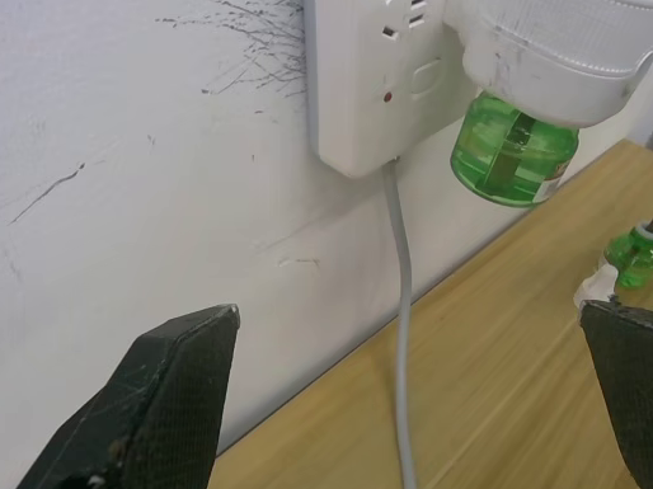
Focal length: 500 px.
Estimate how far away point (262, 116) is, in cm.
19.7
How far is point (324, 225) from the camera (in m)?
0.262
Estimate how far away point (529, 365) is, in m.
0.361
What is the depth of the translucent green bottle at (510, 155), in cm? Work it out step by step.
Physical size ≈ 4.1 cm
Endpoints: (459, 134), (561, 177)
Size in the image = √((561 - 459)² + (177 - 134)²) = 111 px
Distance = focal length · physical size / size in the image = 500 · 4.1 / 111 = 18.5 cm
